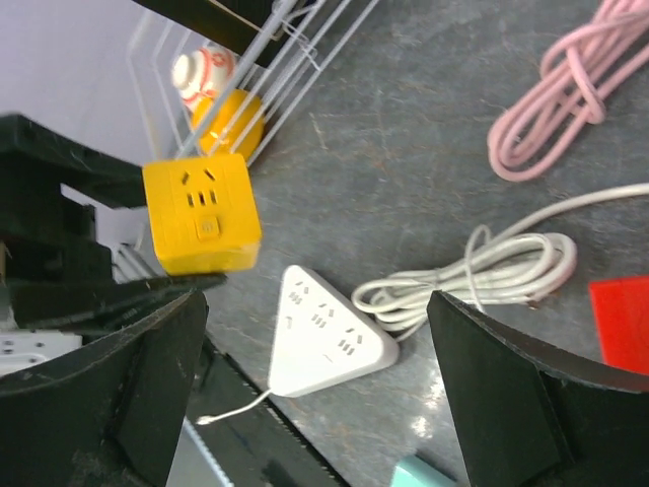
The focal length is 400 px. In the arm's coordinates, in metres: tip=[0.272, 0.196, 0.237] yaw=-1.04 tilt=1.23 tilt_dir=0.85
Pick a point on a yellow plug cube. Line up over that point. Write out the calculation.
Yellow plug cube: pixel (206, 227)
Going straight down, the gripper lands at: (503, 321)
Error right in the image: about -0.087 m
Error up in the image: about 0.047 m
Image right, in the arm's axes = (cos(yaw), sin(yaw)) = (cos(-1.04), sin(-1.04)) = (0.506, -0.862)
Image up, in the arm's axes = (-sin(yaw), cos(yaw)) = (0.862, 0.506)
Move = error right * image right + error up * image up = -0.087 * (0.506, -0.862) + 0.047 * (0.862, 0.506) = (-0.004, 0.099) m
New position = tip + move = (0.272, 0.196) + (-0.004, 0.099) = (0.268, 0.295) m
Length of the move = sqrt((-0.004)^2 + 0.099^2) = 0.099 m
Lined up before the move (within 0.02 m)? 0.099 >= 0.02, so no
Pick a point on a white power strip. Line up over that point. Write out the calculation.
White power strip: pixel (328, 344)
Going straight down, the gripper lands at: (503, 321)
Error right in the image: about -0.150 m
Error up in the image: about -0.016 m
Image right, in the arm's axes = (cos(yaw), sin(yaw)) = (cos(-1.04), sin(-1.04)) = (0.506, -0.862)
Image up, in the arm's axes = (-sin(yaw), cos(yaw)) = (0.862, 0.506)
Move = error right * image right + error up * image up = -0.150 * (0.506, -0.862) + (-0.016) * (0.862, 0.506) = (-0.090, 0.121) m
New position = tip + move = (0.272, 0.196) + (-0.090, 0.121) = (0.182, 0.317) m
Length of the move = sqrt((-0.090)^2 + 0.121^2) = 0.151 m
Lined up before the move (within 0.02 m)? 0.151 >= 0.02, so no
